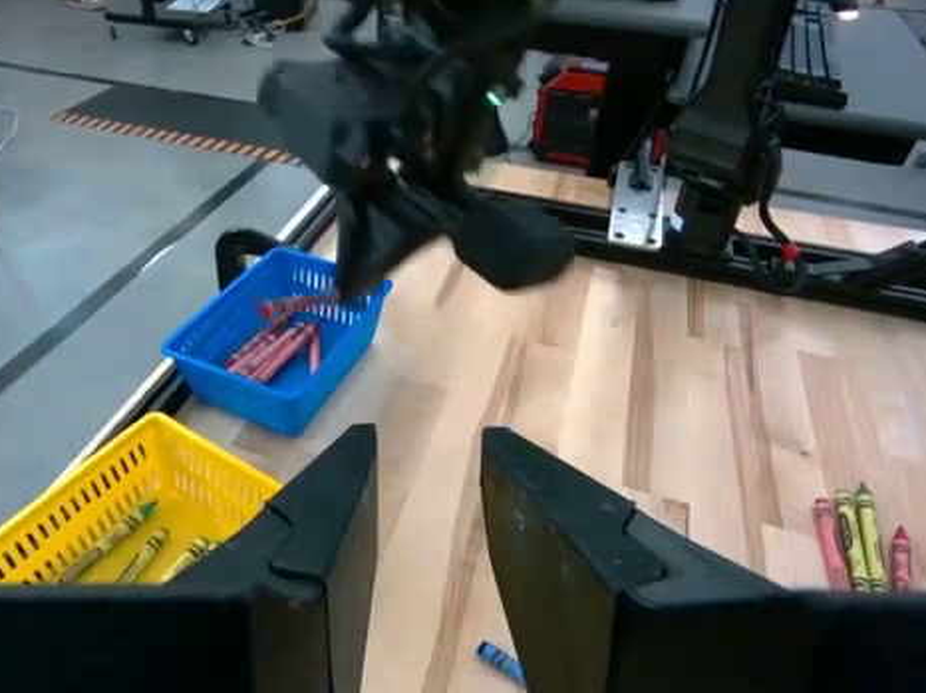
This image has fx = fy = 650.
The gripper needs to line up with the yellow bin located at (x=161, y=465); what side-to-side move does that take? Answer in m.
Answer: Left by 0.146 metres
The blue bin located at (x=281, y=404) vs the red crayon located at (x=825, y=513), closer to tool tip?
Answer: The blue bin
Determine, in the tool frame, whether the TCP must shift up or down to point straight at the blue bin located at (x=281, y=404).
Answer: Down
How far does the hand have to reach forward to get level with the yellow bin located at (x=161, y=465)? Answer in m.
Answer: About 0.261 metres
